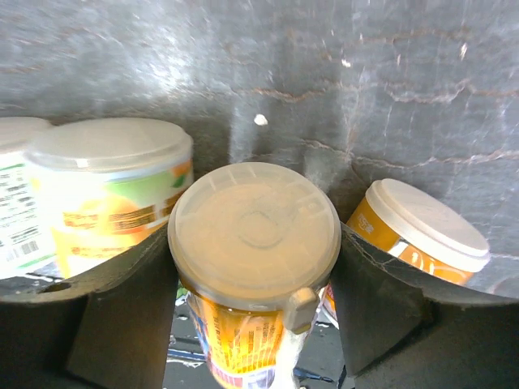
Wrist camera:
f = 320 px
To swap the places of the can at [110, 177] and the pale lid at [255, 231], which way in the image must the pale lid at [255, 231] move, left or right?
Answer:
Left
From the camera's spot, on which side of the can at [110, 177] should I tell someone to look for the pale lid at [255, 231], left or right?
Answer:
Right
